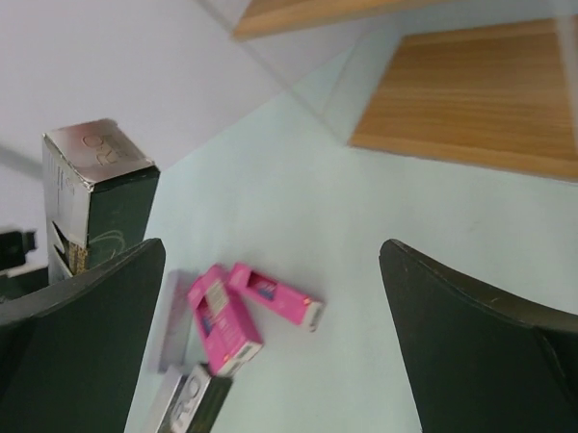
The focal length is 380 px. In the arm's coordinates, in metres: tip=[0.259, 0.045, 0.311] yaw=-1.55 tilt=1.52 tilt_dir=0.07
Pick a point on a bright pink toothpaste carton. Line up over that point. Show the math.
Bright pink toothpaste carton: at (281, 298)
Spot straight below the gripper: (494, 366)
Offset right in the image: about -0.214 m
Offset up in the image: about 0.108 m
Image right, in the arm's axes = (cos(yaw), sin(yaw)) = (cos(-1.55), sin(-1.55)) = (0.021, -1.000)
Image up, in the arm's axes = (-sin(yaw), cos(yaw)) = (1.000, 0.021)
Move = offset right * image right + offset up * image up = -0.214 * (0.021, -1.000) + 0.108 * (1.000, 0.021) = (0.104, 0.216) m
New position = tip + move = (0.259, 0.045) + (0.104, 0.216) = (0.363, 0.261) m
Length of the move = sqrt(0.104^2 + 0.216^2) = 0.240 m
Lined up to begin with (within 0.02 m)? 0.240 >= 0.02, so no
